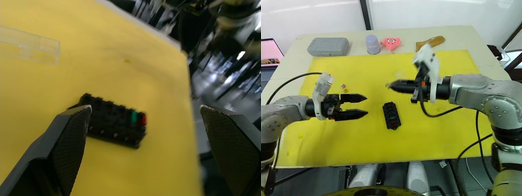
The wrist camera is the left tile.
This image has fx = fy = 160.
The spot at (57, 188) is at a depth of 6.2 centimeters.
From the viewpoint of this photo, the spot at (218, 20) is 29.4 centimeters away.
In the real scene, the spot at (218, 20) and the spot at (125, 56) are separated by 19.7 centimeters, point to point.
